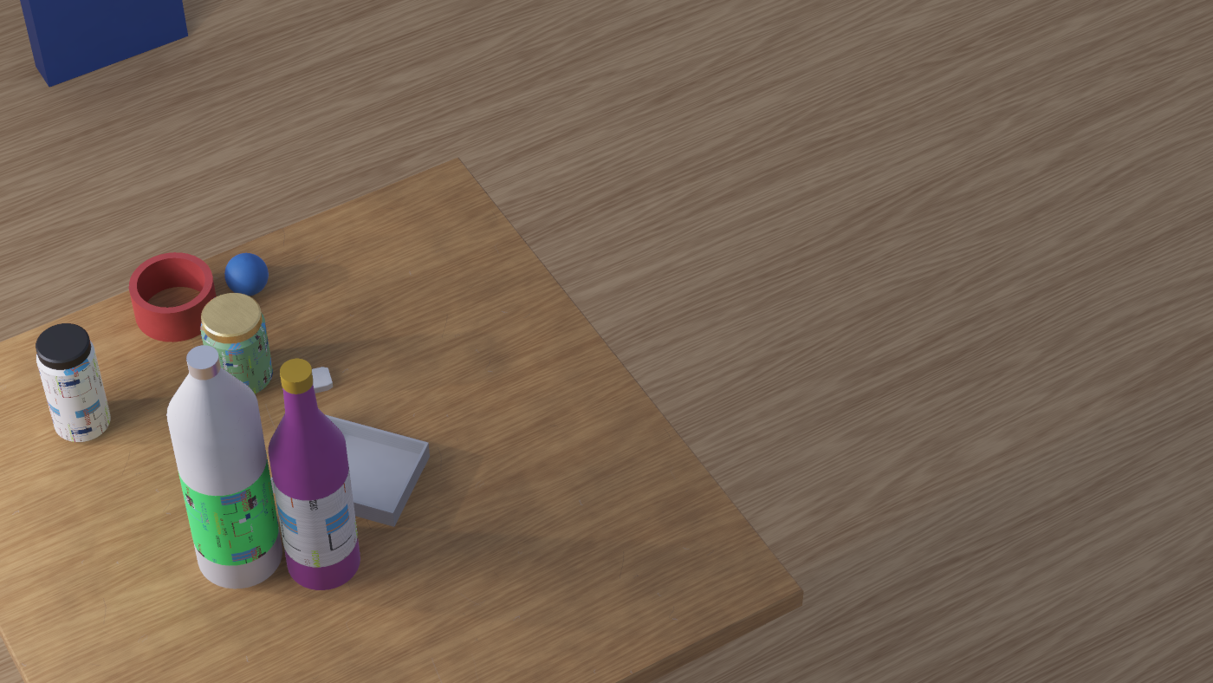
How far is the bottle at <224, 474> from where the picture was taken (meters)? No need to be exact. Number only. Answer: 2.3
How far is the jar at <72, 382> to the bottle at <224, 474> (meters)? No need to be exact. Number only. Answer: 0.3
How much farther than the surface at <179, 452> is the surface at <898, 484> from the camera (meters)? No need to be exact. Number only. Answer: 1.1
Give me the depth of the ball at <246, 274>. (Unit: meters) No need to be exact. Number only. Answer: 2.7
does the jar at <72, 382> sit closer to the lens than the surface at <1143, 179> does
(yes/no) Answer: yes
I need to know: is the surface at <151, 281> over 1.2 m from the camera? (yes/no) Answer: yes
